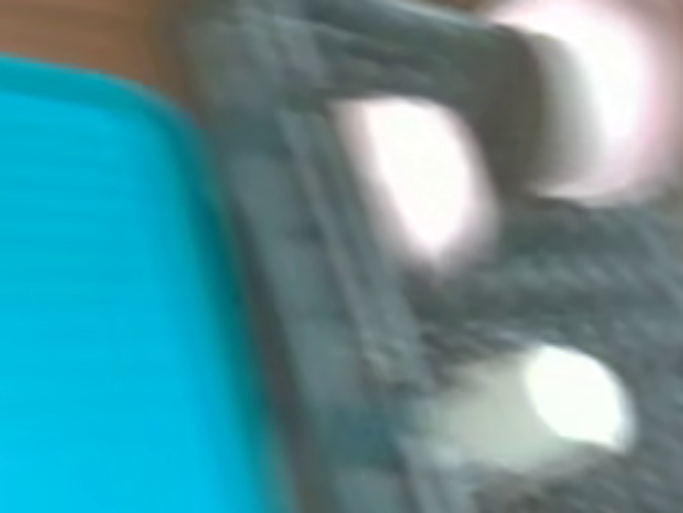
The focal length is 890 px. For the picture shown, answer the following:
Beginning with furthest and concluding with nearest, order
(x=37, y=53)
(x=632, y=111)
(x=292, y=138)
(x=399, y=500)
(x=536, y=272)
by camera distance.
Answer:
(x=536, y=272), (x=632, y=111), (x=37, y=53), (x=292, y=138), (x=399, y=500)

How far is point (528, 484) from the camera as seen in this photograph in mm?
621

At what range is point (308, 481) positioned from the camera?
1.568ft

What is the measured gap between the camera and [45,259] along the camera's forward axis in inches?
18.60

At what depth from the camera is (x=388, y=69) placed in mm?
685

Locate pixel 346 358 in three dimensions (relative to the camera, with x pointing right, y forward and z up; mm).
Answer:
(2, 466, -53)

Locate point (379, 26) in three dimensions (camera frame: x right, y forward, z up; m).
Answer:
(0.028, 0.697, 0.178)

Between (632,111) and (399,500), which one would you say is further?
(632,111)

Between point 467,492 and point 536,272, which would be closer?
point 467,492

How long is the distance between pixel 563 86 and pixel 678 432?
13.92 inches

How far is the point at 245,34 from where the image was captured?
519 mm

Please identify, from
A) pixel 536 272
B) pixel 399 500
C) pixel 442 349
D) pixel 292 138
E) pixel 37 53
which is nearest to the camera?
pixel 399 500

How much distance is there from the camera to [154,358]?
1.607 feet

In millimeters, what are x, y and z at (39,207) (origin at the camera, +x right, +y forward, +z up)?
(-168, 486, 27)

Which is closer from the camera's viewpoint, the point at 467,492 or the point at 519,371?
the point at 519,371

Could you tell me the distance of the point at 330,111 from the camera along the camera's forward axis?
541 mm

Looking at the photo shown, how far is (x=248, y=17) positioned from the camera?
528mm

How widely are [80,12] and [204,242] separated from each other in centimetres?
18.2

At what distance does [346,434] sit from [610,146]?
0.336 metres

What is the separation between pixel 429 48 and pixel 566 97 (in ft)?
0.621

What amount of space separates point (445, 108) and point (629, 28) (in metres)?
0.174

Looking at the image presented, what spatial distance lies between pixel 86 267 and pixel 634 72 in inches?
16.94

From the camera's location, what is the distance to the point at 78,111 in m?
0.536
